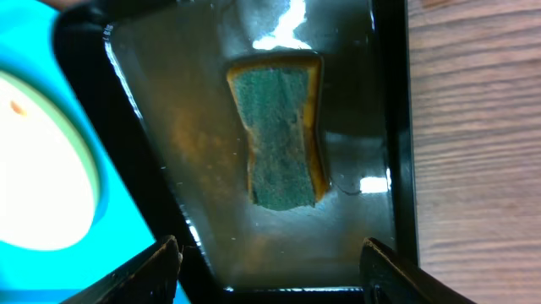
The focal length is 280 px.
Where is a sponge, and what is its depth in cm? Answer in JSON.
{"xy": [273, 81], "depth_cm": 15.3}
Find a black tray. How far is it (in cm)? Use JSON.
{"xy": [353, 30], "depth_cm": 15.6}
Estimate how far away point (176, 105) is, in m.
0.198
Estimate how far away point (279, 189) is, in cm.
18.8
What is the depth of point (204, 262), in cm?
26.5
